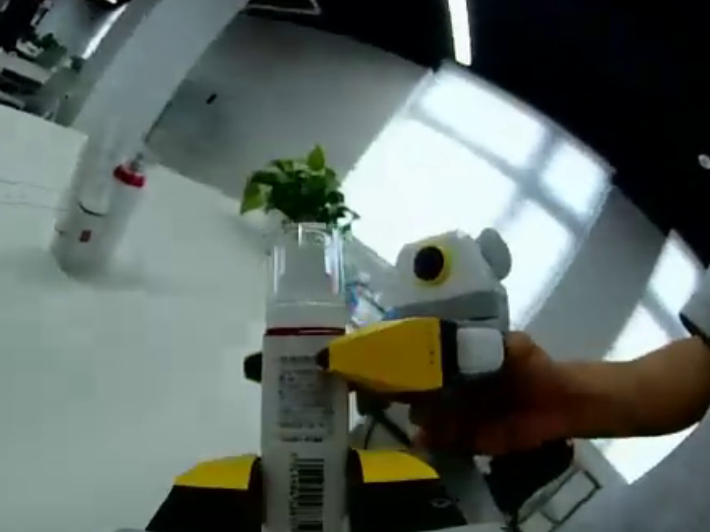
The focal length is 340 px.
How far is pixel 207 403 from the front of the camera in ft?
0.972

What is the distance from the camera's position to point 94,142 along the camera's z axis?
0.267 m

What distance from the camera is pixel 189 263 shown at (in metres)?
0.569

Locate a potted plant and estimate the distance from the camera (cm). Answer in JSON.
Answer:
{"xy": [297, 194], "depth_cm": 107.5}

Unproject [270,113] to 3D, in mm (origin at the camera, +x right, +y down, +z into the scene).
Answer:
(-726, -1406, 2846)

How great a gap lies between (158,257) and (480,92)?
2806 mm

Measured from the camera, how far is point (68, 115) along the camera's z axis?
182.5 centimetres

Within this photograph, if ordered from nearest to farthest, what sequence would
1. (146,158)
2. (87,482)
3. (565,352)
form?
1. (87,482)
2. (146,158)
3. (565,352)

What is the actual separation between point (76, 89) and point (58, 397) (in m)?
3.057

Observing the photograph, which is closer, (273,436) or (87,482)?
(273,436)

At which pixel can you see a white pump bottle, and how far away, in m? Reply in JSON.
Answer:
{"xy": [304, 392], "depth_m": 0.096}

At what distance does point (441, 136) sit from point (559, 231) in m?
1.145

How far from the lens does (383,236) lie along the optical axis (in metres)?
2.532

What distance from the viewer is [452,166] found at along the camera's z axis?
246.5 cm

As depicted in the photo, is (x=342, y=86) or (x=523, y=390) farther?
(x=342, y=86)

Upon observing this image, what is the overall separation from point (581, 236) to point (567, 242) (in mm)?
143

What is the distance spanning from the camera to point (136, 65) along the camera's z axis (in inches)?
77.98

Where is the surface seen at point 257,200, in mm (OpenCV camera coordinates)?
(-347, -241, 1190)

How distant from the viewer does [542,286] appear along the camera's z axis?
86.17 inches
